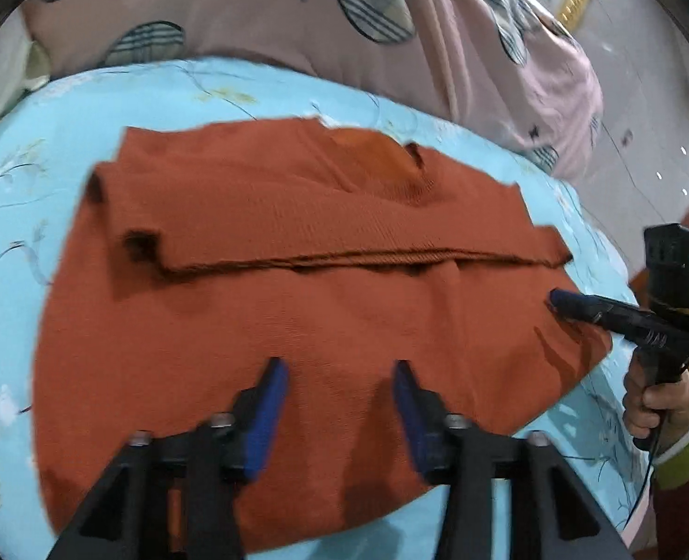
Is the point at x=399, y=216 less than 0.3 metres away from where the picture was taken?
Yep.
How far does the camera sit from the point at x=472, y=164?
0.378 metres.
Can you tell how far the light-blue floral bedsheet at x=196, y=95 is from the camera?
0.226 metres.
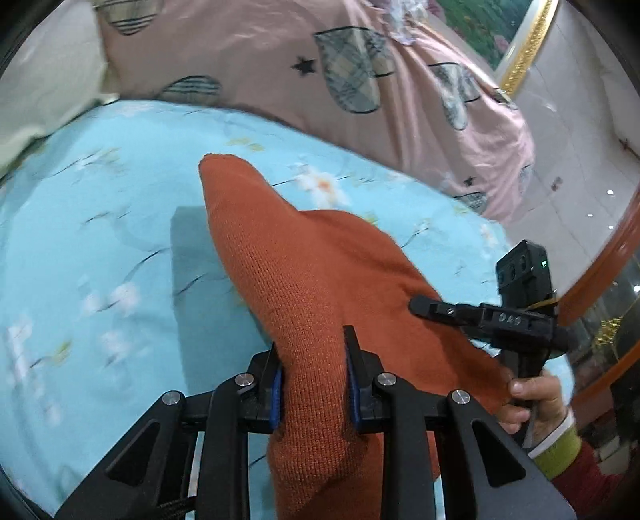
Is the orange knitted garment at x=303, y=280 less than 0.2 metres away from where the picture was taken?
Yep.
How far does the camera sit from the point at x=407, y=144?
0.506 metres.
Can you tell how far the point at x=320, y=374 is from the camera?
0.095 metres.
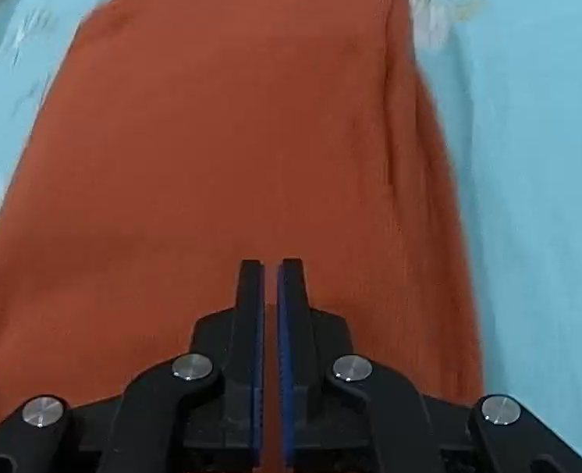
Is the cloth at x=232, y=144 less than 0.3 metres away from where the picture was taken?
Yep.
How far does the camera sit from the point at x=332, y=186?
0.159 metres.
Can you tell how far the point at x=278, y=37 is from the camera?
0.204 metres.
